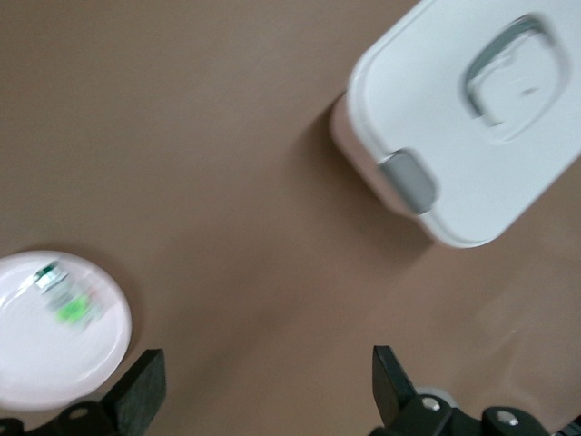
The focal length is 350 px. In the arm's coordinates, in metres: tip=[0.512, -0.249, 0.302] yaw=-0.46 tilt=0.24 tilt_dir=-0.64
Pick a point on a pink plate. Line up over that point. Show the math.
Pink plate: at (35, 362)
Where the gripper would land: (229, 239)
Error right in the image: about -0.238 m
Error up in the image: about -0.136 m
Image right, in the arm's axes = (cos(yaw), sin(yaw)) = (cos(-0.46), sin(-0.46)) = (0.896, -0.444)
Image up, in the arm's axes = (-sin(yaw), cos(yaw)) = (0.444, 0.896)
Move = error right * image right + error up * image up = -0.238 * (0.896, -0.444) + (-0.136) * (0.444, 0.896) = (-0.274, -0.016) m
Target = tip + move = (0.512, -0.249) + (-0.274, -0.016) = (0.238, -0.265) m
Length of the move = sqrt((-0.274)^2 + (-0.016)^2) = 0.274 m
Lined up already (within 0.02 m)? 0.274 >= 0.02, so no
